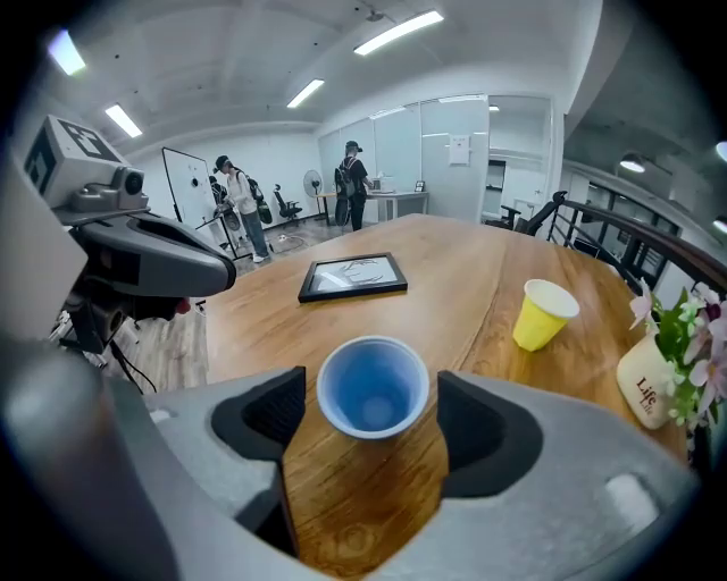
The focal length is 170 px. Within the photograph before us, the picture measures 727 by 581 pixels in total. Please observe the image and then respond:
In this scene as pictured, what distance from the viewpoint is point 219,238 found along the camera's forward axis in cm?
344.9

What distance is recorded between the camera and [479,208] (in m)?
2.350

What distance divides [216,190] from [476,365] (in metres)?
4.684

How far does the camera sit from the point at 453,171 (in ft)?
7.704

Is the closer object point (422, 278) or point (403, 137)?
point (422, 278)

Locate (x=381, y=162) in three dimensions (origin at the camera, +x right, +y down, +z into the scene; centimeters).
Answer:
(32.5, -266.8, 318.9)

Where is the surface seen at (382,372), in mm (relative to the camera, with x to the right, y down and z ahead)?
(13, 65, 124)

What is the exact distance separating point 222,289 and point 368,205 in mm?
4210

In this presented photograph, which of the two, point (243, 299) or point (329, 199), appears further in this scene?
point (329, 199)

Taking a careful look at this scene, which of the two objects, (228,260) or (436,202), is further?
(436,202)

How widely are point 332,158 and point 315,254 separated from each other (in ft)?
16.712

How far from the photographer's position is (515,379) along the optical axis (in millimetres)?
151

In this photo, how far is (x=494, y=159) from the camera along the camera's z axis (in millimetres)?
3264

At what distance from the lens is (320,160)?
14.569 ft

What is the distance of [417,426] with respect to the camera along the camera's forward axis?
0.135 metres

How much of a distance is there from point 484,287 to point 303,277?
0.394m

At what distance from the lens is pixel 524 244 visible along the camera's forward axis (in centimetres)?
47.5
